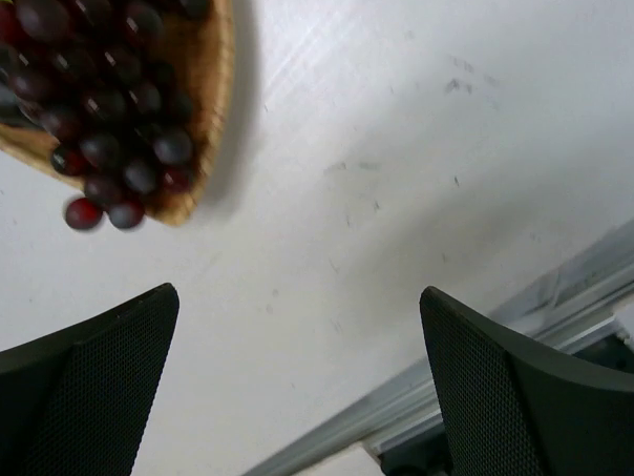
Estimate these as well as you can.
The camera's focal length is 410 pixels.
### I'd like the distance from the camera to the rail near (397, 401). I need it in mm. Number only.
315

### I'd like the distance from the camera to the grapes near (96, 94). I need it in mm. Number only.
204

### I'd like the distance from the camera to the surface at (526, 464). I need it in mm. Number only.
74

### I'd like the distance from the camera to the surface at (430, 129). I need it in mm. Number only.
247

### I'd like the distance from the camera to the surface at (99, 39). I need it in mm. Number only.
204

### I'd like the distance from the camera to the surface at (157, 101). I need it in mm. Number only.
224

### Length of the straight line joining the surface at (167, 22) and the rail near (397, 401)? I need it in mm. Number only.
307

